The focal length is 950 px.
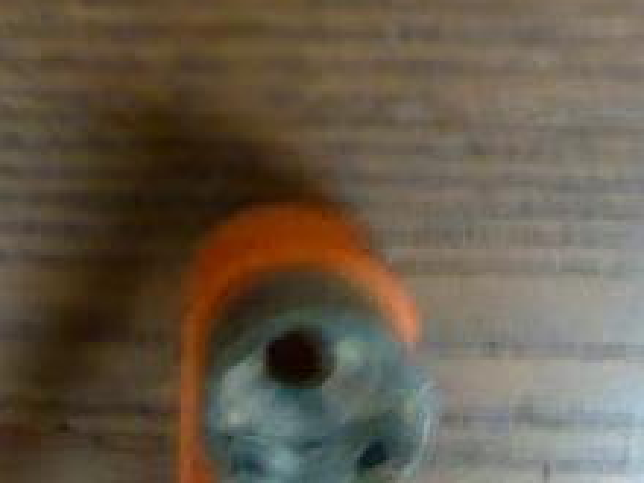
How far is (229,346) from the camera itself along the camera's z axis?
0.065 meters

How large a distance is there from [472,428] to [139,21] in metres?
0.048

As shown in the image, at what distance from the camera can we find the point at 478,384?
0.090m

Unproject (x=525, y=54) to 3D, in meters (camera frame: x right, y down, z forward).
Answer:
(0.015, -0.015, 0.080)

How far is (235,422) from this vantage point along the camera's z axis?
65mm

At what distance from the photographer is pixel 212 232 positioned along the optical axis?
0.082 metres

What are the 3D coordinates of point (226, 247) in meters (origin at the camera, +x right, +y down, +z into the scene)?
(-0.008, 0.001, 0.080)

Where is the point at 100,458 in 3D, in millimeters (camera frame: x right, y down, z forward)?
(-21, 21, 89)

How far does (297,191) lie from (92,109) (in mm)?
19

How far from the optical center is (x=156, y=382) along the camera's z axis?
0.087 meters

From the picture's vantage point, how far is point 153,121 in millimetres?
79

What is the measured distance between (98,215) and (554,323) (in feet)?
0.135

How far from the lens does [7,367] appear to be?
85 mm

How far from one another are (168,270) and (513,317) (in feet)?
0.101

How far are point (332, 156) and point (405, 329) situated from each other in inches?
0.64

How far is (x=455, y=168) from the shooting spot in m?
0.083

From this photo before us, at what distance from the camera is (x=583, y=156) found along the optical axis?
0.275 ft
